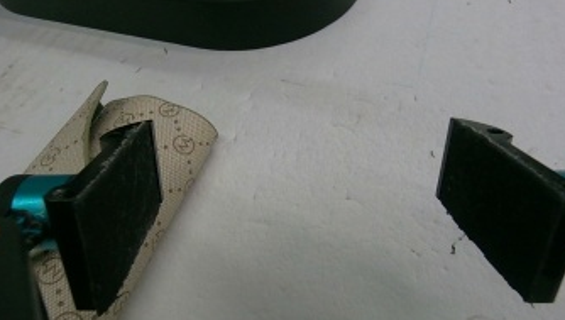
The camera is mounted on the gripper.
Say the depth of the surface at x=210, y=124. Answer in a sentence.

I'd say 15.6 centimetres.

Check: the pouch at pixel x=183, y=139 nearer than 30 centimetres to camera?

yep

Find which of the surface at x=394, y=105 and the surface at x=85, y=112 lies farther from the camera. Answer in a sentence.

The surface at x=394, y=105 is farther.

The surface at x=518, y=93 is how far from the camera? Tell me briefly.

17.2 centimetres from the camera.

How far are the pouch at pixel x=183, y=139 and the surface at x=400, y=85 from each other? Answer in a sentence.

It comes to 10.7 centimetres.

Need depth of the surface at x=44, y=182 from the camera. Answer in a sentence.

I'd say 7.8 centimetres.

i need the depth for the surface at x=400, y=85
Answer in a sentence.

That's 18.2 centimetres.

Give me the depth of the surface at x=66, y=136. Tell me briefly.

Depth: 13.7 centimetres.

